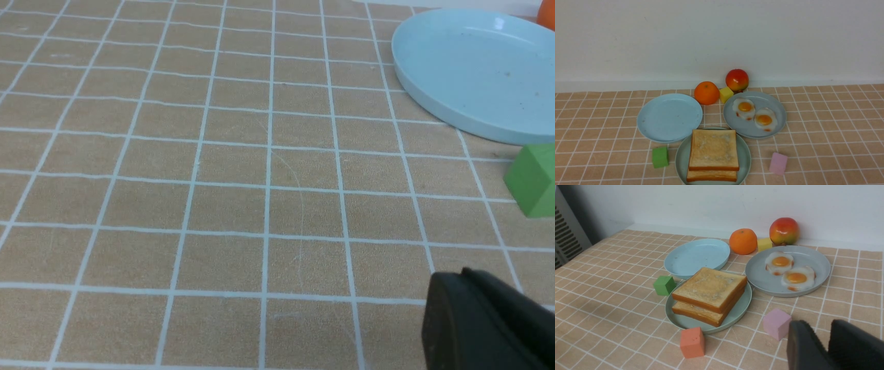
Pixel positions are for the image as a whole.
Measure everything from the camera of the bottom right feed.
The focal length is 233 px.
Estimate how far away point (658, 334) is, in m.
0.472
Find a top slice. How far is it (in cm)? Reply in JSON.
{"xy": [709, 287], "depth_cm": 48.8}
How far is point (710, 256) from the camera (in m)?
0.673
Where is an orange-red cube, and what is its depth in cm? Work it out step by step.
Location: (692, 342)
Edge pixels: (690, 328), (694, 357)
Apparent size = √((694 - 690)² + (357 - 328)²) = 29 px
Actual size ≈ 4.9 cm
Distance from the camera = focal length × actual size / apparent size = 233 × 4.9 / 29 = 39.4 cm
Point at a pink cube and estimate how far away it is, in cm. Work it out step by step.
Location: (776, 323)
Edge pixels: (769, 334), (784, 311)
Apparent size = √((784 - 769)² + (334 - 311)²) = 27 px
Actual size ≈ 4.9 cm
Distance from the camera = focal length × actual size / apparent size = 233 × 4.9 / 27 = 42.3 cm
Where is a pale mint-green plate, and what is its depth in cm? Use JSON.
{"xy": [741, 305], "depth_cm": 48.8}
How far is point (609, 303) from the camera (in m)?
0.589
